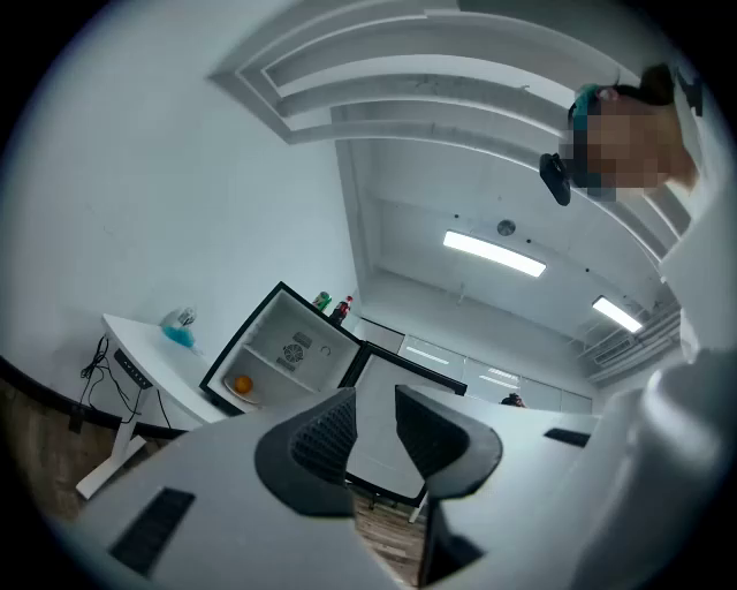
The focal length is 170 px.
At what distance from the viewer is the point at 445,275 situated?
108.97 inches

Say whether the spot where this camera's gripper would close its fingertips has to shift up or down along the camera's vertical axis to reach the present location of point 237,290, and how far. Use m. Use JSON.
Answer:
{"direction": "up", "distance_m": 0.091}

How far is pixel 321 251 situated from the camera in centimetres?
171.9

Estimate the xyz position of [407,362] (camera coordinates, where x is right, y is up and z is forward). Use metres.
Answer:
(0.130, -0.237, 0.598)

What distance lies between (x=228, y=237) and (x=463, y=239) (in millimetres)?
1978

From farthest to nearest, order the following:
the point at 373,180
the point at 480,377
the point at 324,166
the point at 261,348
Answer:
the point at 480,377 → the point at 373,180 → the point at 324,166 → the point at 261,348

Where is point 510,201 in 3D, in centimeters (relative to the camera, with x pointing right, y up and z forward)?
(151.5, 103.9, 144.7)

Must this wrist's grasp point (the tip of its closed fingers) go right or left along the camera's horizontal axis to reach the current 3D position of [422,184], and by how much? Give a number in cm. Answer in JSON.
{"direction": "right", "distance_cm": 59.6}

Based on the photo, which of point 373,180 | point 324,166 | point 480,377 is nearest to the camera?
point 324,166

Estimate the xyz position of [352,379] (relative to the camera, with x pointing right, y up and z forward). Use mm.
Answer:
(-61, -285, 563)

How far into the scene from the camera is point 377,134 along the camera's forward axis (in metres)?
0.671

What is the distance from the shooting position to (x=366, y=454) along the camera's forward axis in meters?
0.436

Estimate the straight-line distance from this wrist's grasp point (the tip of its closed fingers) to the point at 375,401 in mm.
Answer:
515

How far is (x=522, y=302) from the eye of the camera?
7.699ft

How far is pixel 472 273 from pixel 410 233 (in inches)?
45.04

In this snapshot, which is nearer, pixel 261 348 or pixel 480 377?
pixel 261 348

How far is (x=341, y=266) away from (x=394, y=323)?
4.371 feet

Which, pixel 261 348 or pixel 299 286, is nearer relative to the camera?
pixel 261 348

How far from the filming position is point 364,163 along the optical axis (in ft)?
5.881

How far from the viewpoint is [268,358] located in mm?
670

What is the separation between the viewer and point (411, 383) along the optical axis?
56.7 cm

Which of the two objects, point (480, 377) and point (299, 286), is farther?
point (480, 377)

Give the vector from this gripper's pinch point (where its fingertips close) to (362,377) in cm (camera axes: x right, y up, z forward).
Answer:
(-3.8, -22.5, 45.9)

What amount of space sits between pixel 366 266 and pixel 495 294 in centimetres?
226.2

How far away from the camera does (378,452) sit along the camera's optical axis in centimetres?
44.2

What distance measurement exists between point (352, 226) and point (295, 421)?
2.381 metres

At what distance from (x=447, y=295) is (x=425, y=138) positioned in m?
2.795
